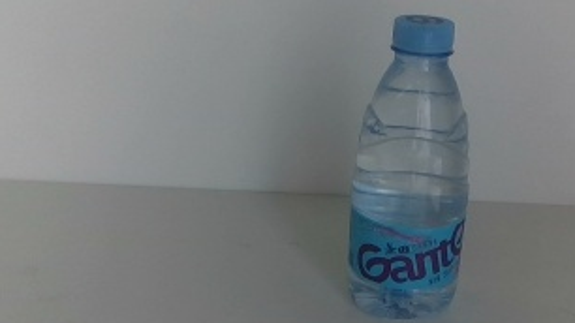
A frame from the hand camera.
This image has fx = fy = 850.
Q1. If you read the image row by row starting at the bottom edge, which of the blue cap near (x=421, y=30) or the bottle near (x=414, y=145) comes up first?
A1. the bottle

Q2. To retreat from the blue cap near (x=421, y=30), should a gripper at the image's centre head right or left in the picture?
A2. left

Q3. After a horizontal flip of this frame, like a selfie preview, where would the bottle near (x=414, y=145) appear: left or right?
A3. left

